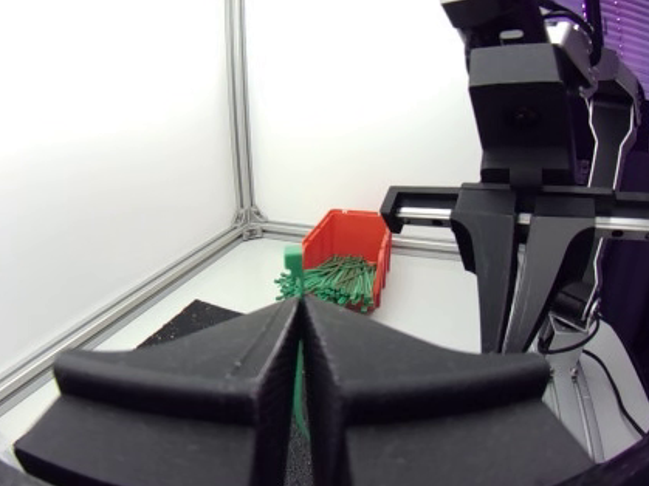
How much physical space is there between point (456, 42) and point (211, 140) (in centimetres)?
63.4

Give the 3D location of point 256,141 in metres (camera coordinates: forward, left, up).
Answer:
(0.903, 0.182, 0.272)

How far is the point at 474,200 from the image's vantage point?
15.5 cm

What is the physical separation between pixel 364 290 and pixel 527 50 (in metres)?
0.45

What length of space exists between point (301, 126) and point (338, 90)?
5.25 inches

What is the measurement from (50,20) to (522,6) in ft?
2.01

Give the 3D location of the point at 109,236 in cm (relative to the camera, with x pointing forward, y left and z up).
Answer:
(56.3, 39.7, 0.5)

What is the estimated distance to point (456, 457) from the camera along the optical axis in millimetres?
33

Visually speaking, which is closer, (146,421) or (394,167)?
(146,421)

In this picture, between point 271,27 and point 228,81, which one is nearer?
point 271,27

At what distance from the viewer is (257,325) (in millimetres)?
74

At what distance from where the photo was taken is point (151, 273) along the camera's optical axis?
0.68m

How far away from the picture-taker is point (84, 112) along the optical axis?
45.9 cm

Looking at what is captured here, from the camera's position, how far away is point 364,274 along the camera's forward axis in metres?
0.65

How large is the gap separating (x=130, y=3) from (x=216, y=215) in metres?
0.56

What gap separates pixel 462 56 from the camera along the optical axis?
0.67 metres

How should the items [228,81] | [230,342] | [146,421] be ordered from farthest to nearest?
[228,81], [230,342], [146,421]

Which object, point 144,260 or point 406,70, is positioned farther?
point 406,70

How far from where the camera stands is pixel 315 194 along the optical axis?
0.91 meters

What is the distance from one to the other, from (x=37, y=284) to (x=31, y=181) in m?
0.16

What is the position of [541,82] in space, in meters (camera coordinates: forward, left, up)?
(0.105, -0.085, 0.058)

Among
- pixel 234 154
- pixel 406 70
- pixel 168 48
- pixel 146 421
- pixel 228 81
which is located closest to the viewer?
pixel 146 421

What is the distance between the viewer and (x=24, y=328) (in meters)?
0.40
